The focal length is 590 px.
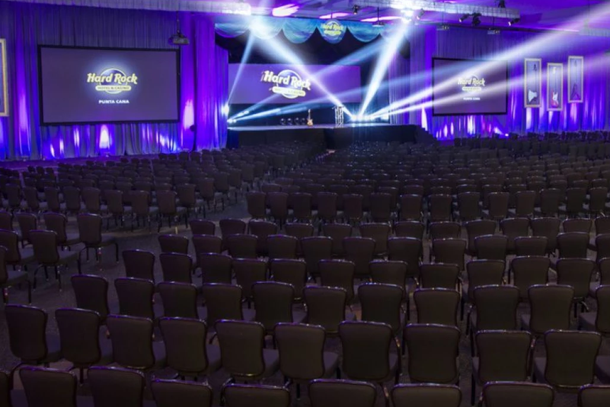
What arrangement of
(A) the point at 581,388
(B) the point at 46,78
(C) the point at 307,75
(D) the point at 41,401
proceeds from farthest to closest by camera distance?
(C) the point at 307,75 → (B) the point at 46,78 → (D) the point at 41,401 → (A) the point at 581,388

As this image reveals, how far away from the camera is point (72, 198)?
34.9ft

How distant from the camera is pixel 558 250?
274 inches

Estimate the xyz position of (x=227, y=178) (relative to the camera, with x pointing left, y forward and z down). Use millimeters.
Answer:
(1504, 12182, -560)

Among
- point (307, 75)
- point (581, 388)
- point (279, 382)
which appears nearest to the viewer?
point (581, 388)

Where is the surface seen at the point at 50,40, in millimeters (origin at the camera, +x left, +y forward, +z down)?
(7361, 17840, -4865)

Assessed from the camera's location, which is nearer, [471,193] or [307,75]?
[471,193]

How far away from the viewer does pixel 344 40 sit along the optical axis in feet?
74.1

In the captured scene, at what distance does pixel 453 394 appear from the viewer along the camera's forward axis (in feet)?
10.5

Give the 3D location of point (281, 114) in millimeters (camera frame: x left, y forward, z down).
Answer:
(853, 23097, -3536)

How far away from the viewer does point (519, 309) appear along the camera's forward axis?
604cm

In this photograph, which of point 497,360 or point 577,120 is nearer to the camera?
point 497,360

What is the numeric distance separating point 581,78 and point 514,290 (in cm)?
2628

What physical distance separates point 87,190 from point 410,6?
9985 millimetres

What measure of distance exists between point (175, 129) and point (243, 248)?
13819 millimetres

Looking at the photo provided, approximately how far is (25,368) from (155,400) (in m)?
0.75

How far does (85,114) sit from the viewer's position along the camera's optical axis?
1830 centimetres

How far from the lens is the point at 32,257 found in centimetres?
760

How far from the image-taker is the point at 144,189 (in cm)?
1094

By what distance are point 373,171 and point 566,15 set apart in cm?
1486

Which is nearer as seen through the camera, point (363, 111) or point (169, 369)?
point (169, 369)

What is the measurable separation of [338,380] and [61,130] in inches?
666

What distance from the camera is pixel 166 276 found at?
248 inches
